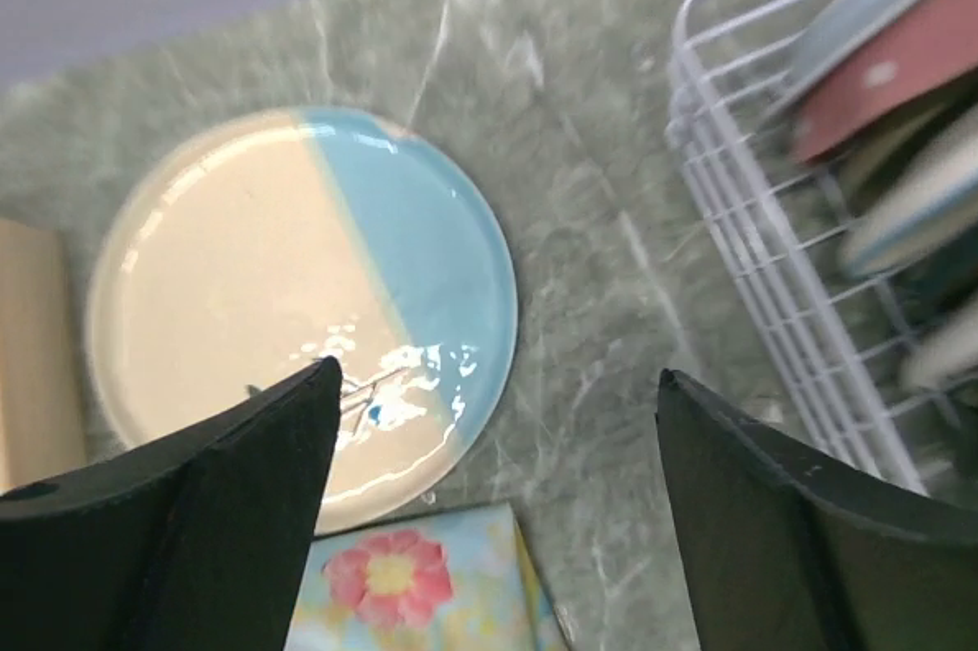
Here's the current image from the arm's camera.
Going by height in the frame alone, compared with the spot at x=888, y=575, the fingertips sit higher.
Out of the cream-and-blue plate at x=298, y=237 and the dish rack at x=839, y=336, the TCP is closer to the dish rack.
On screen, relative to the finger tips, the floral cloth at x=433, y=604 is lower.
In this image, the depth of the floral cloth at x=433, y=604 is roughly 0.269 m.
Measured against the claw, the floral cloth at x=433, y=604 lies left.
